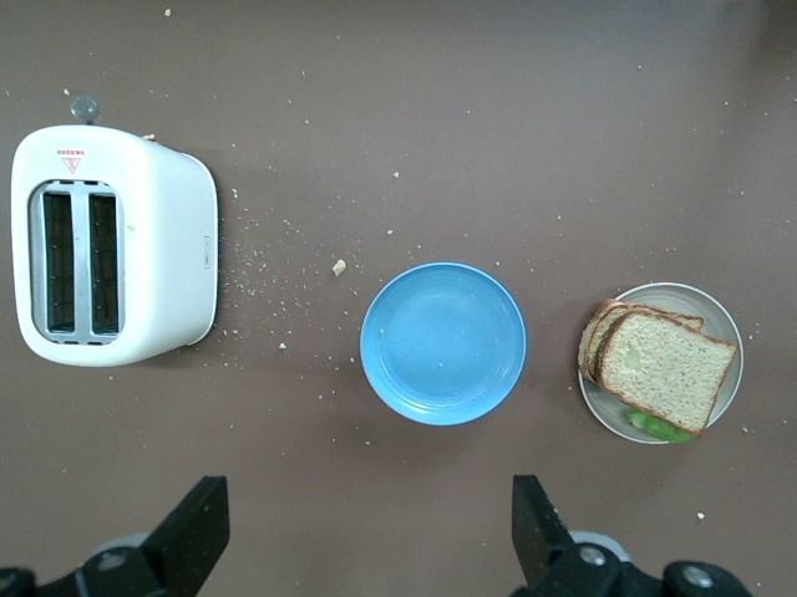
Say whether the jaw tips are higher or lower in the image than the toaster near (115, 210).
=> In the image, the jaw tips appear lower than the toaster near (115, 210).
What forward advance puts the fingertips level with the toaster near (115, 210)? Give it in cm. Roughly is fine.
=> Moving straight along its axis, the tool tip reaches the level of the toaster near (115, 210) after 29 centimeters.
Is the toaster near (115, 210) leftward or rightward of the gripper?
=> To center on the toaster near (115, 210), the arm must translate left.
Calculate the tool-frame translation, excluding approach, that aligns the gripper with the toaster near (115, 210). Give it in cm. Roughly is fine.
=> To line the gripper up with the toaster near (115, 210) in its own frame, it should move 26 centimeters to the left and 12 centimeters up.
